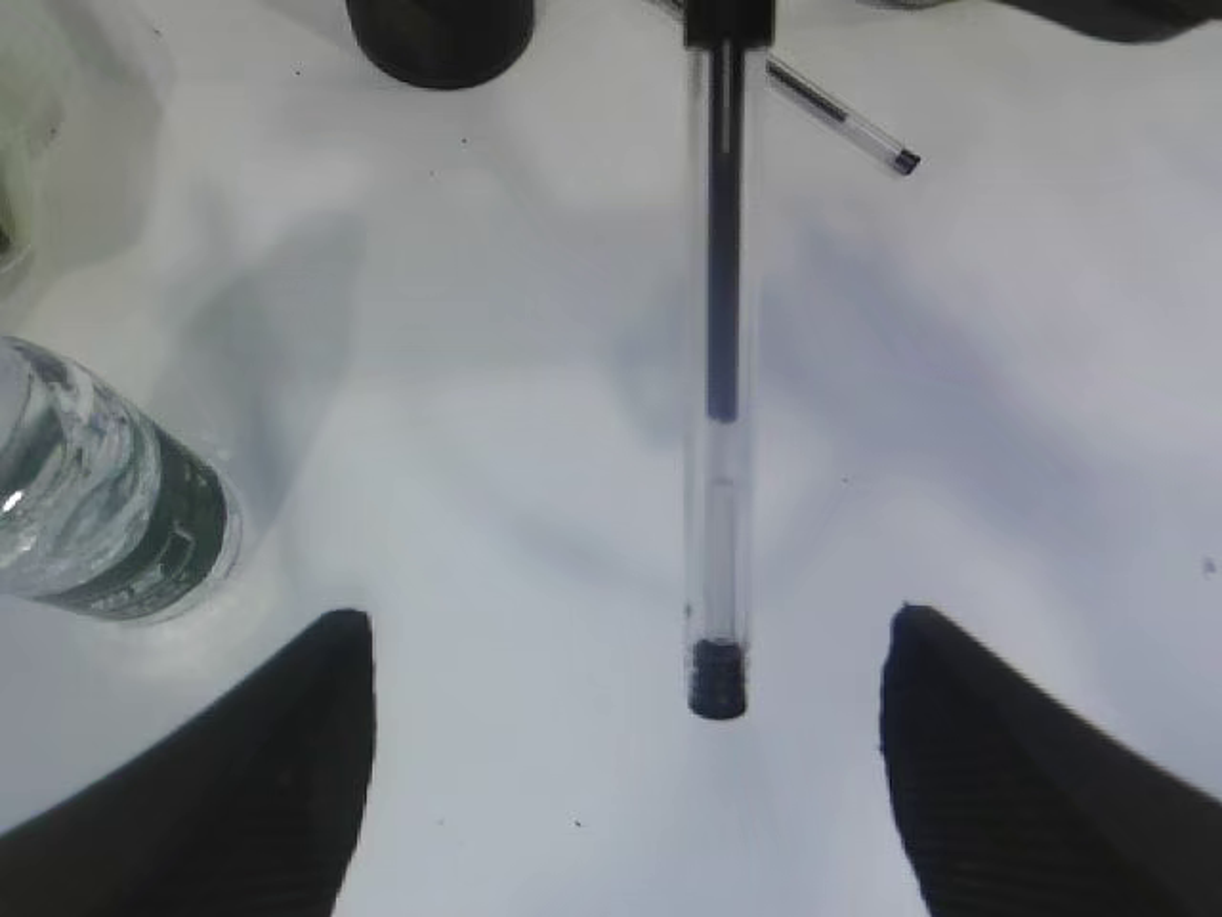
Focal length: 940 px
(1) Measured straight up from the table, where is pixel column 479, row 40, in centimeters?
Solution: Approx. 2.5 cm
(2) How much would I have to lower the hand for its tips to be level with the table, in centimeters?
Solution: Approx. 21.8 cm
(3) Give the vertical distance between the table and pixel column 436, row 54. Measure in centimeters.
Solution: Approx. 2.1 cm
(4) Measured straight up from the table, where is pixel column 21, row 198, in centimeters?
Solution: Approx. 3.5 cm
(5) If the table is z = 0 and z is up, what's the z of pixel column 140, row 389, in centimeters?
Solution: Approx. 0.0 cm
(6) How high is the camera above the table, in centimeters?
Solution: Approx. 34.2 cm
